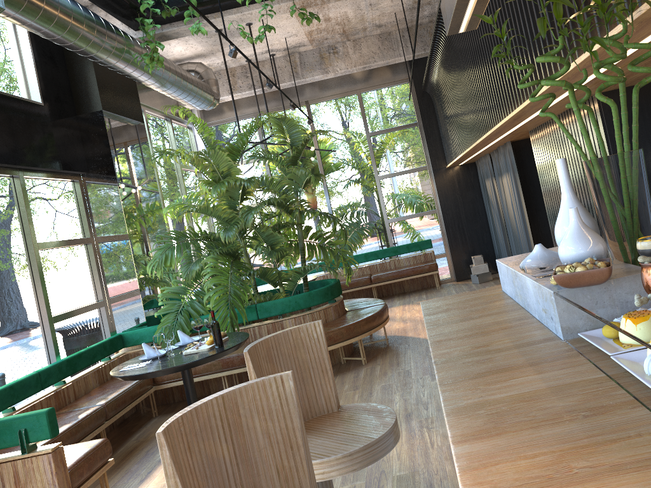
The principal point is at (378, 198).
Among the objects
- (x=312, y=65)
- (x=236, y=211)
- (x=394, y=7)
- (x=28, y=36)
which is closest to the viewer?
(x=28, y=36)

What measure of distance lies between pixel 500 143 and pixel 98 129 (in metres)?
4.61

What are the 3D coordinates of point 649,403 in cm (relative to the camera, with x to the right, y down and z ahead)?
(53, 40, 111)

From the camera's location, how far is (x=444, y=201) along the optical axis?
33.1ft

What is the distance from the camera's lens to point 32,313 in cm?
505

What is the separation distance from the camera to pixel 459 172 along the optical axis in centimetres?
1007

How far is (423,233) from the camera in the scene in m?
10.3

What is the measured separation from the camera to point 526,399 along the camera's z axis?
1316 millimetres

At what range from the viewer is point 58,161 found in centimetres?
570

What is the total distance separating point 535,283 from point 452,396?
25.2 inches

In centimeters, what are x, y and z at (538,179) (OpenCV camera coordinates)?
(196, -24, 696)

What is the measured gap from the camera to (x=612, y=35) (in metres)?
2.06

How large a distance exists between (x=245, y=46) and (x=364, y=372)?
542cm

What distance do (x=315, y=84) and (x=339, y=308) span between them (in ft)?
17.1

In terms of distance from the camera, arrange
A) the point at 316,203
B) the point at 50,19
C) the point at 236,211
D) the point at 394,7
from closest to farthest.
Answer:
the point at 50,19 < the point at 236,211 < the point at 394,7 < the point at 316,203

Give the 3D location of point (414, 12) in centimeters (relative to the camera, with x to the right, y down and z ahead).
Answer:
(55, -291, 880)

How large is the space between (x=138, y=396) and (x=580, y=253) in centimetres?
475

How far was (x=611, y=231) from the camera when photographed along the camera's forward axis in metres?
1.92

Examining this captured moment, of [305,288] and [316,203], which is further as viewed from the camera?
[316,203]

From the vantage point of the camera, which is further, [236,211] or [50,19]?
[236,211]

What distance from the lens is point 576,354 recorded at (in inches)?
61.1

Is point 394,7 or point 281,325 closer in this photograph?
point 281,325

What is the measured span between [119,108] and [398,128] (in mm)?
5008
